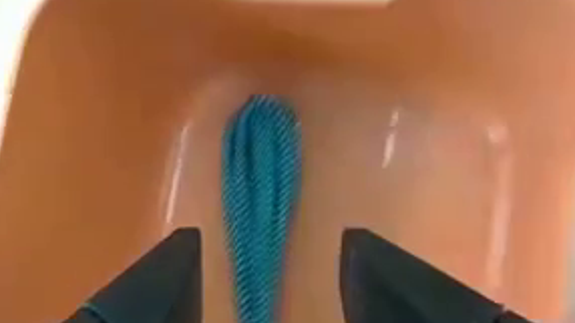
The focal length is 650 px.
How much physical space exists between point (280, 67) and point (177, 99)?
3.7 centimetres

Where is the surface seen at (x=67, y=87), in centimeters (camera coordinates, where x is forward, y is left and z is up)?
(18.2, 6.4, 2.1)

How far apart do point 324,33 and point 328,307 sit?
8.7 centimetres

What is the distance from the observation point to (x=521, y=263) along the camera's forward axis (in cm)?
19.3

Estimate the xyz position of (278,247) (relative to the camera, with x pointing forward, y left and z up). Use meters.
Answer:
(0.213, 0.004, -0.028)

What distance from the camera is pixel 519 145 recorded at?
0.203 metres

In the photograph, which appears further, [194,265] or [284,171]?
[284,171]

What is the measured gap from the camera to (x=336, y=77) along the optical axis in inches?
8.56

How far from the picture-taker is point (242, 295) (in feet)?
0.701

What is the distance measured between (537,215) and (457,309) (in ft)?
0.374

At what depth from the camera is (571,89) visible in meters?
0.156

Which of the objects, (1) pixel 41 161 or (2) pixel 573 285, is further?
(2) pixel 573 285

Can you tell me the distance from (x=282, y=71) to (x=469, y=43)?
6.3cm

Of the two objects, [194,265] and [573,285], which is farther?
[573,285]

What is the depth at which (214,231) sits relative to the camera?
0.733ft

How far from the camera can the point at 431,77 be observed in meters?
0.207

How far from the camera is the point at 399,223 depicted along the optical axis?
0.211 m
